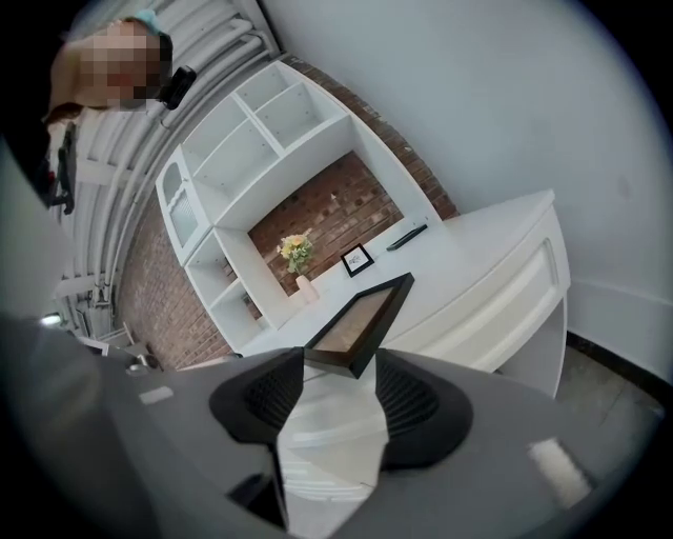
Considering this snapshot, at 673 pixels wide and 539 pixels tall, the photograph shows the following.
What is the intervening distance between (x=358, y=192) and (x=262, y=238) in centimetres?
58.0

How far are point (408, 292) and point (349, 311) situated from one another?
89 millimetres

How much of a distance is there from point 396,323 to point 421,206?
0.488 metres

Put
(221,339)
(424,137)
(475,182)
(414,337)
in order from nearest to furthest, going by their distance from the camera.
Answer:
(414,337) → (475,182) → (424,137) → (221,339)

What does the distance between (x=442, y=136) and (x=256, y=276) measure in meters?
0.993

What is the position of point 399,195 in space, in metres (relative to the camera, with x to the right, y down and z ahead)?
(0.246, -0.302, 0.585)

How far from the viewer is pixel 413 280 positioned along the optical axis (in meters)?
0.207

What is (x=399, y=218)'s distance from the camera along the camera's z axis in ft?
2.483

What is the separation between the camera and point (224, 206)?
67.9cm

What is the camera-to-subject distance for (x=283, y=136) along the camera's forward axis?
26.46 inches

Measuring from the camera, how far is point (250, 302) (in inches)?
35.27

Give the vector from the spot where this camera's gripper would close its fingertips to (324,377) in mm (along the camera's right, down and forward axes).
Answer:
(-8, 67, 52)

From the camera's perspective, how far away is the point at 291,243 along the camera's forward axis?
623mm

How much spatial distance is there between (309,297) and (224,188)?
30.85 inches

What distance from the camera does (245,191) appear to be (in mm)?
510

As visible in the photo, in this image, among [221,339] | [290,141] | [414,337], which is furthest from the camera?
[221,339]

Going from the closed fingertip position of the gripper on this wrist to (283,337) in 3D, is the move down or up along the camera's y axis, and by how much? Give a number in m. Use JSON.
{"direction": "down", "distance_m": 0.123}

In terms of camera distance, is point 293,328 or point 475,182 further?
point 475,182

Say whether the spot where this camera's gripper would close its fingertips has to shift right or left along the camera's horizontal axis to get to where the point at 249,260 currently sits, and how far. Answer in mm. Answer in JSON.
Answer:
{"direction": "left", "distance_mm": 387}

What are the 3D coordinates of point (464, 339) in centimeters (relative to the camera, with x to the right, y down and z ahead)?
(13.7, 7.5, 13.9)

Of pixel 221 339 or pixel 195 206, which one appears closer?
pixel 195 206

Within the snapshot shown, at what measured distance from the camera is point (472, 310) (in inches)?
5.29

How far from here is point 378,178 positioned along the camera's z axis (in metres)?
0.650

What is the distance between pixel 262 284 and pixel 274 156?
663mm

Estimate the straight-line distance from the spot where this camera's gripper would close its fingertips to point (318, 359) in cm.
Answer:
5.0

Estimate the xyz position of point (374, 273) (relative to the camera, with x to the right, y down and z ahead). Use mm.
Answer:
(102, 8, 435)

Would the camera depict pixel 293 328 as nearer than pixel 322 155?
Yes
